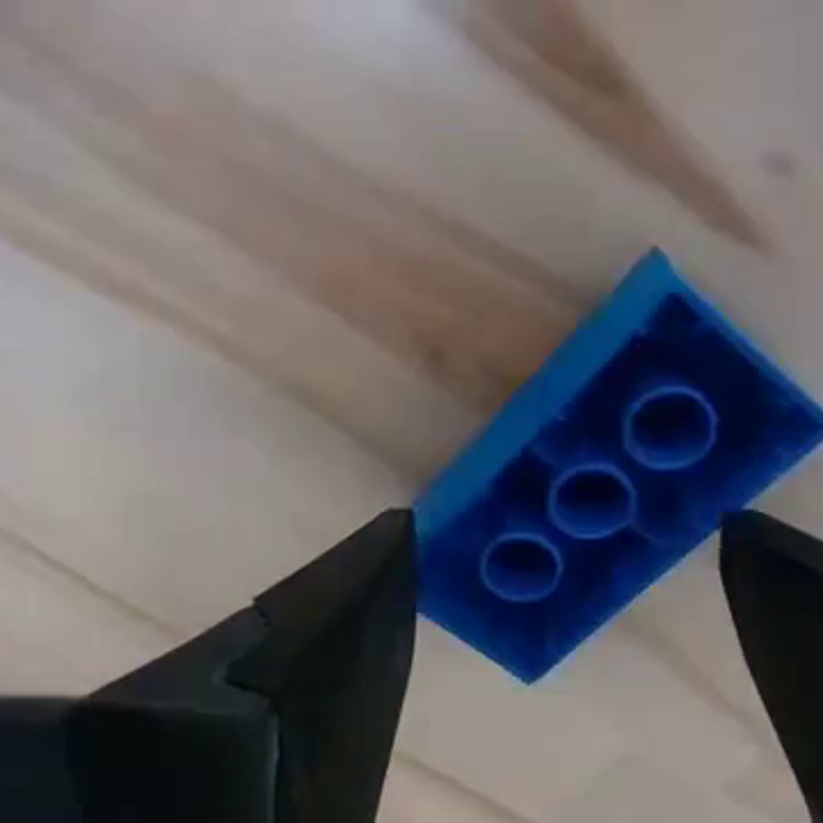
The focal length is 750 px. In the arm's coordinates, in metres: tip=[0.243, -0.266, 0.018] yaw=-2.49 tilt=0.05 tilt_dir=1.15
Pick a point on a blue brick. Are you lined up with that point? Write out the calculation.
Blue brick: pixel (629, 458)
Spot straight below the gripper: (584, 539)
Error right in the picture: about 0.006 m
Error up in the picture: about 0.013 m
Picture right, in the arm's axes = (cos(yaw), sin(yaw)) = (cos(-2.49), sin(-2.49)) = (-0.795, -0.606)
Picture up, in the arm's axes = (-sin(yaw), cos(yaw)) = (0.606, -0.795)
Move = error right * picture right + error up * picture up = 0.006 * (-0.795, -0.606) + 0.013 * (0.606, -0.795) = (0.003, -0.014) m
Goal = tip + move = (0.243, -0.266) + (0.003, -0.014) = (0.246, -0.280) m
Distance to move = sqrt(0.003^2 + (-0.014)^2) = 0.014 m
Lined up (within 0.02 m)? 0.014 < 0.02, so yes
